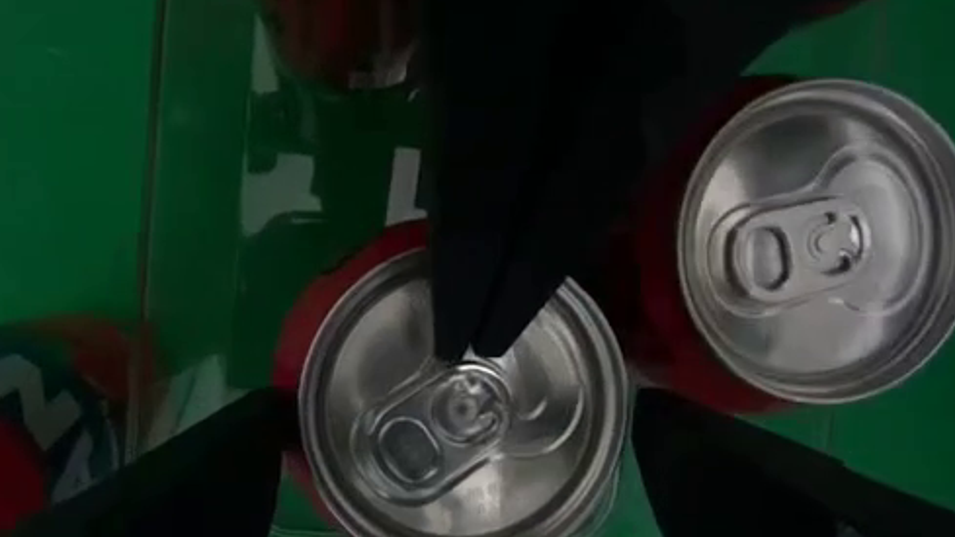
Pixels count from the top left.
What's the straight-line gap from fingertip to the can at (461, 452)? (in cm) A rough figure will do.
1

